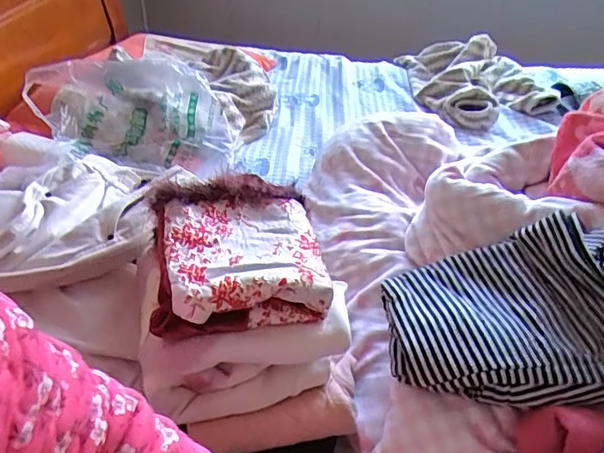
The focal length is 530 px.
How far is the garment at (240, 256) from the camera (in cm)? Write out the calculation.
Edge pixels: (158, 285), (332, 285)
Real size ≈ 20.3 cm
Size in the image = 332 − 158 = 174 px
Depth = focal length × real size ÷ size in the image = 530 × 20.3 ÷ 174 = 61.8 cm
